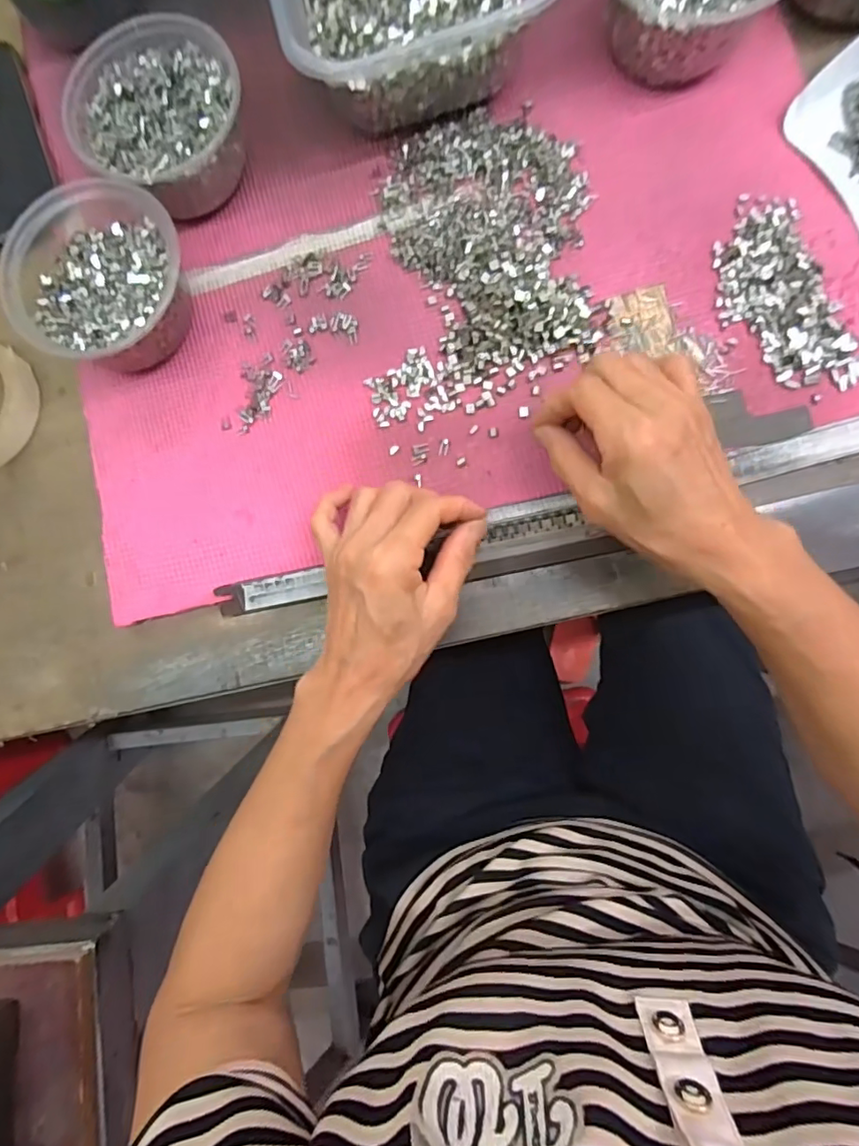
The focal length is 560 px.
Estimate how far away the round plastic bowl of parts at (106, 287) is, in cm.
37.5
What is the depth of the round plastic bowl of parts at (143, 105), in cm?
38.5
